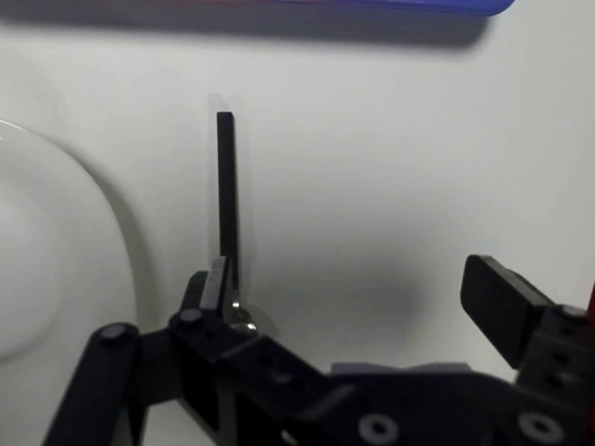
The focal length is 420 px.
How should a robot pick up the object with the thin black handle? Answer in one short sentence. Close the gripper across the narrow width of its handle.
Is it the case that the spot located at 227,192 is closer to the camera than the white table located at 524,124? Yes.
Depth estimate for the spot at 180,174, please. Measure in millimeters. 251
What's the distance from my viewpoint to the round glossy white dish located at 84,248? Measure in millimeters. 233
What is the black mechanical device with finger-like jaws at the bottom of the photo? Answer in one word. Gripper
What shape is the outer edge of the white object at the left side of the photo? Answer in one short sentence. Its visible edge is curved, like part of a circle.
